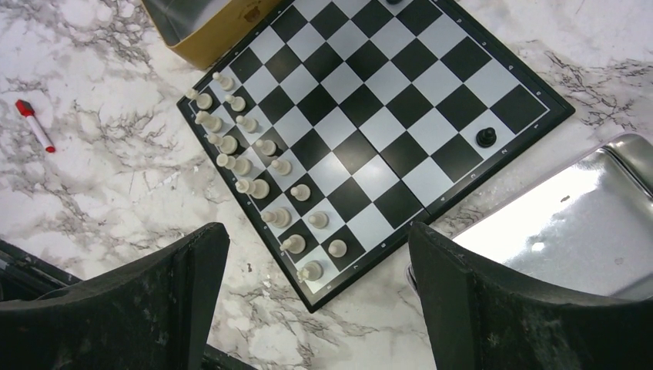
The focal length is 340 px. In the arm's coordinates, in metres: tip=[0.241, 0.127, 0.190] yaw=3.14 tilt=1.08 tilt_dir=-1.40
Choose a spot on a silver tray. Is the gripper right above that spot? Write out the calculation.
Silver tray: pixel (567, 234)
Going straight down, the gripper lands at: (377, 239)
Offset right in the image ≈ 0.152 m
Offset up in the image ≈ 0.001 m
Image right, in the arm's axes = (cos(yaw), sin(yaw)) = (cos(3.14), sin(3.14)) = (-1.000, 0.002)
Image up, in the arm's axes = (-sin(yaw), cos(yaw)) = (-0.002, -1.000)
Move = offset right × image right + offset up × image up = 0.152 × (-1.000, 0.002) + 0.001 × (-0.002, -1.000) = (-0.152, -0.001) m
Goal = tip + move = (0.241, 0.127) + (-0.152, -0.001) = (0.089, 0.126) m
Distance to move = √((-0.152)² + (-0.001)²) = 0.152 m
Lined up (within 0.02 m)? 0.152 ≥ 0.02, so no
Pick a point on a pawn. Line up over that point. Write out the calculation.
Pawn: pixel (239, 165)
Going straight down, the gripper lands at: (377, 239)
Offset right in the image ≈ -0.135 m
Offset up in the image ≈ 0.076 m
Image right, in the arm's axes = (cos(yaw), sin(yaw)) = (cos(3.14), sin(3.14)) = (-1.000, 0.002)
Image up, in the arm's axes = (-sin(yaw), cos(yaw)) = (-0.002, -1.000)
Move = offset right × image right + offset up × image up = -0.135 × (-1.000, 0.002) + 0.076 × (-0.002, -1.000) = (0.135, -0.076) m
Goal = tip + move = (0.241, 0.127) + (0.135, -0.076) = (0.376, 0.051) m
Distance to move = √(0.135² + (-0.076)²) = 0.155 m
Lined up before the move (within 0.02 m)? 0.155 ≥ 0.02, so no
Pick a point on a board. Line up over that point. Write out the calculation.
Board: pixel (375, 81)
Going straight down, the gripper lands at: (377, 239)
Offset right in the image ≈ 0.005 m
Offset up in the image ≈ 0.148 m
Image right, in the arm's axes = (cos(yaw), sin(yaw)) = (cos(3.14), sin(3.14)) = (-1.000, 0.002)
Image up, in the arm's axes = (-sin(yaw), cos(yaw)) = (-0.002, -1.000)
Move = offset right × image right + offset up × image up = 0.005 × (-1.000, 0.002) + 0.148 × (-0.002, -1.000) = (-0.005, -0.148) m
Goal = tip + move = (0.241, 0.127) + (-0.005, -0.148) = (0.236, -0.021) m
Distance to move = √((-0.005)² + (-0.148)²) = 0.148 m
Lined up before the move (within 0.02 m)? 0.148 ≥ 0.02, so no
